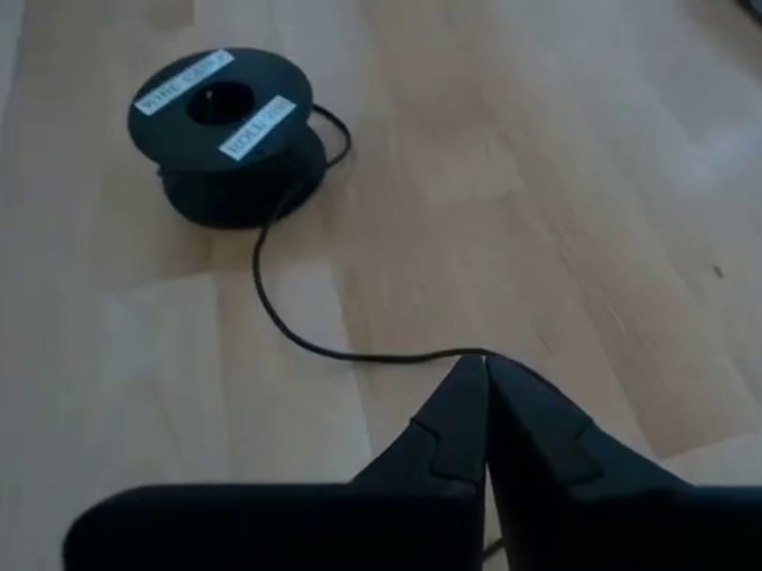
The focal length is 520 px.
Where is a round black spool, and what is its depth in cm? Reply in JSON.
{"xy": [227, 191], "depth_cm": 18.6}
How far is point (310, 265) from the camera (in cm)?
19.6
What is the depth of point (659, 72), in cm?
26.4
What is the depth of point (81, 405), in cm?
16.6
